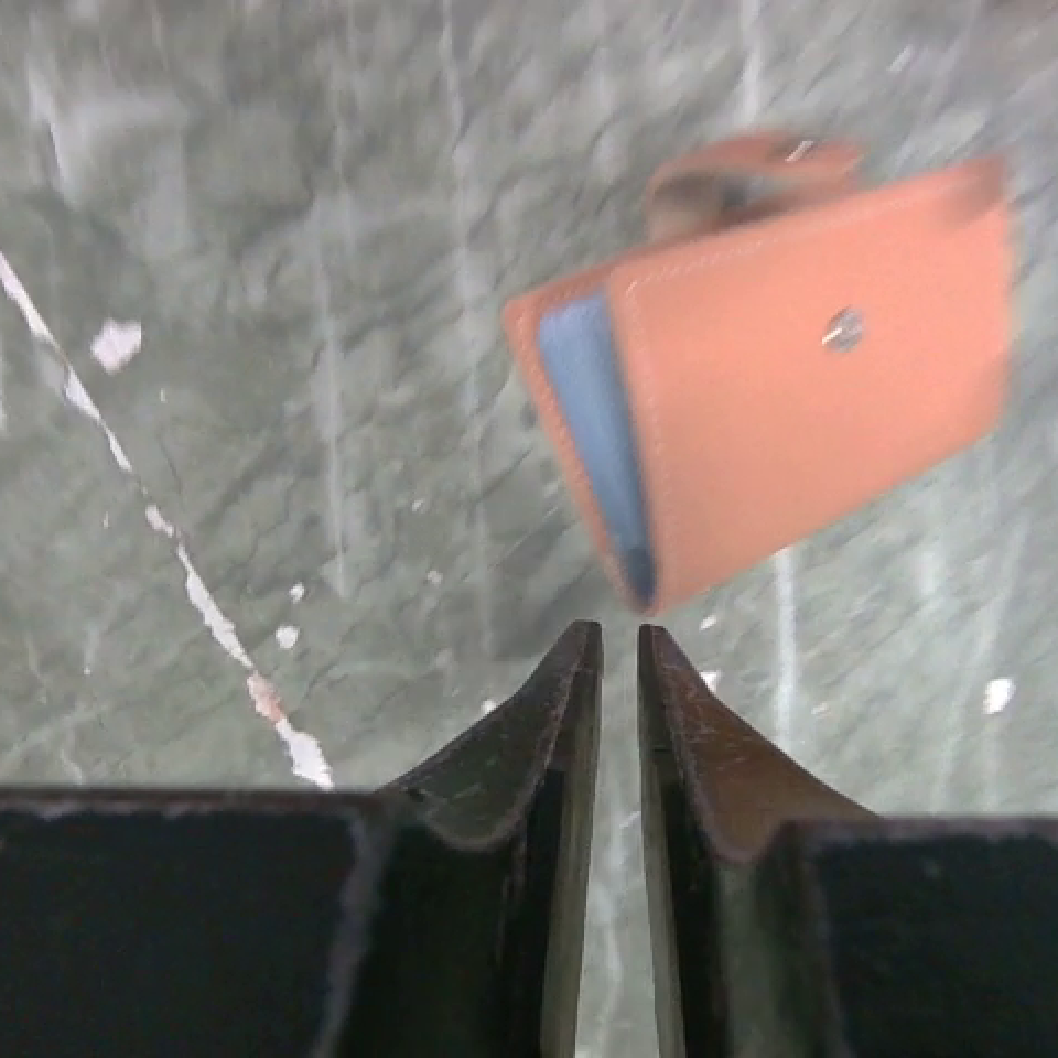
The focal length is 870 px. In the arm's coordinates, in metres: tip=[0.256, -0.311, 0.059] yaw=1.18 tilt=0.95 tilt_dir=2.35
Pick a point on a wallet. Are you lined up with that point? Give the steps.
Wallet: at (743, 375)
Going straight down, the gripper lands at: (536, 616)
Error right in the picture ~ 0.027 m
Error up in the picture ~ 0.049 m
Picture right, in the arm's axes = (cos(yaw), sin(yaw)) = (cos(1.18), sin(1.18)) = (0.381, 0.925)
Picture up, in the arm's axes = (-sin(yaw), cos(yaw)) = (-0.925, 0.381)
Move = error right * picture right + error up * picture up = 0.027 * (0.381, 0.925) + 0.049 * (-0.925, 0.381) = (-0.035, 0.044) m
New position = tip + move = (0.256, -0.311) + (-0.035, 0.044) = (0.221, -0.267) m
Length of the move = sqrt((-0.035)**2 + 0.044**2) = 0.056 m
Lined up (within 0.02 m)? 0.056 >= 0.02, so no
